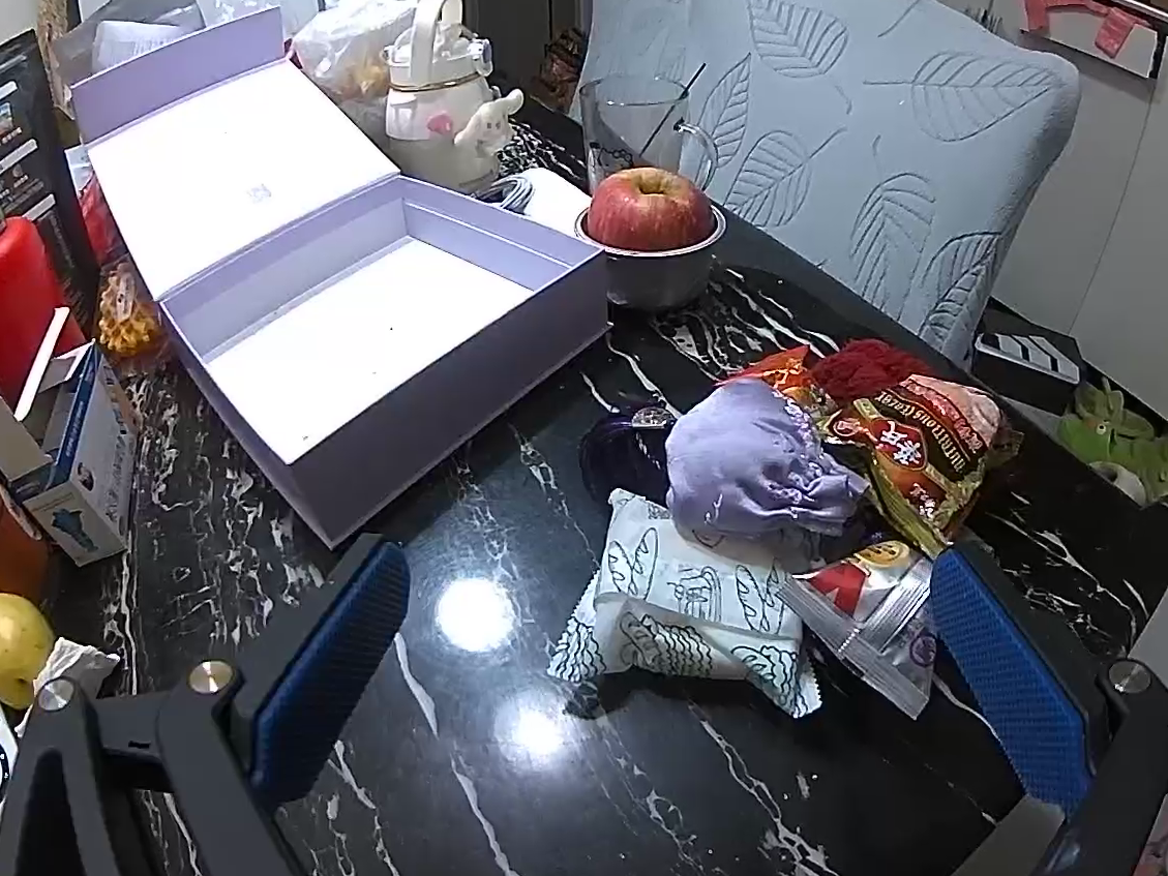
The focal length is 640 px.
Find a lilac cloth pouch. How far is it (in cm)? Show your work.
Position in the image: (749, 466)
Edge pixels: (668, 460), (828, 455)
Size in pixels = √((828 − 668)² + (460 − 455)²) = 160 px
Actual size ≈ 5.9 cm
Distance from the camera = focal length × actual size ÷ size in pixels = 640 × 5.9 ÷ 160 = 23.6 cm
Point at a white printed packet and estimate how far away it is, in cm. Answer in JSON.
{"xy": [668, 602], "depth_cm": 21.3}
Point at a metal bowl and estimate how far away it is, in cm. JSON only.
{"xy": [646, 279], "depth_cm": 39.0}
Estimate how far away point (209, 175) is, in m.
0.393
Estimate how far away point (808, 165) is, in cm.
58.9
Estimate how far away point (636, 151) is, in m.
0.469
